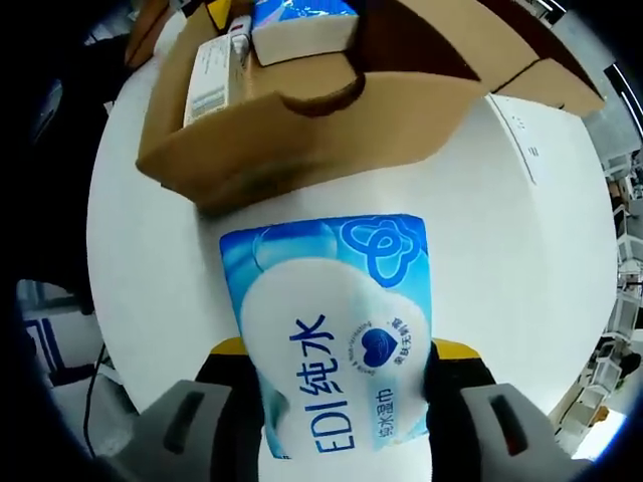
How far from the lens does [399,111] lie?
0.07m

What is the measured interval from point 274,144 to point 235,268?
5.2 centimetres

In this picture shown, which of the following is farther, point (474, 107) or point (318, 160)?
point (474, 107)

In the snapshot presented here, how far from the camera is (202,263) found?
139mm

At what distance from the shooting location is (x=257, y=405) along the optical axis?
0.07m

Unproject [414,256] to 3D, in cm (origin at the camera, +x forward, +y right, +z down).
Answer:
(8.3, 3.2, 0.5)

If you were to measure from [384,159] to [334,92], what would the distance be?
0.07 metres

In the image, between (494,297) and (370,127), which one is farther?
(494,297)

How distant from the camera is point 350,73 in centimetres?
15.2

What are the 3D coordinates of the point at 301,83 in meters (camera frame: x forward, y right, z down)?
(0.150, -0.030, -0.146)

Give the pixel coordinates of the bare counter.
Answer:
[544,261]

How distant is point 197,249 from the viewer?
139mm

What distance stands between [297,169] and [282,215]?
0.140 feet

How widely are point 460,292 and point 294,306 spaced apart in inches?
5.29

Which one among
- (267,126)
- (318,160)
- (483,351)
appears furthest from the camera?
(483,351)

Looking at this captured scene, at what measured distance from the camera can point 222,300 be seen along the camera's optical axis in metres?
0.14

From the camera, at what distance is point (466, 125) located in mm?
155

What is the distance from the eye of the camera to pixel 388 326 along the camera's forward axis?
79mm

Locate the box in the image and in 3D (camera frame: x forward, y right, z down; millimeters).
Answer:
(322, 110), at (66, -5, -49)
